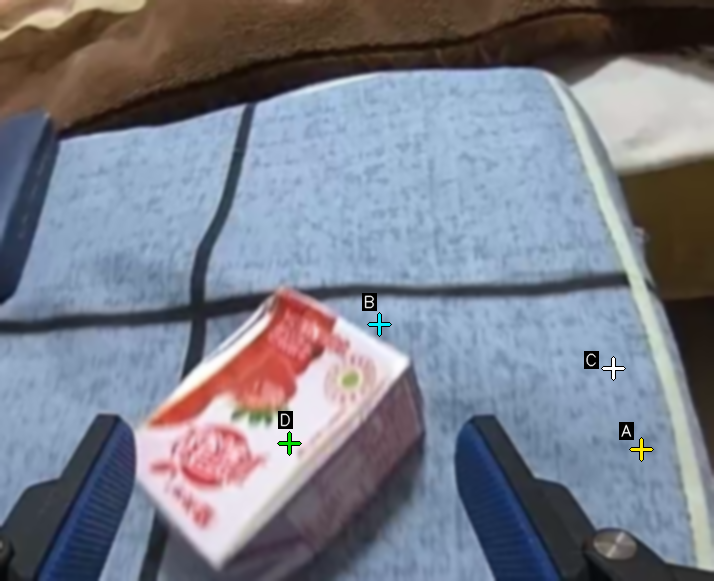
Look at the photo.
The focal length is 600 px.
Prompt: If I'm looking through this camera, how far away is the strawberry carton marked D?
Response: 0.142 m.

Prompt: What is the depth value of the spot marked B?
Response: 0.197 m.

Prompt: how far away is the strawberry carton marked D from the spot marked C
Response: 0.102 m.

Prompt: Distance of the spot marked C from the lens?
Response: 0.174 m.

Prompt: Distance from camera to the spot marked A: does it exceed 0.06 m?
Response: Yes.

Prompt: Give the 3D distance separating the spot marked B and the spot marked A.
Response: 0.093 m.

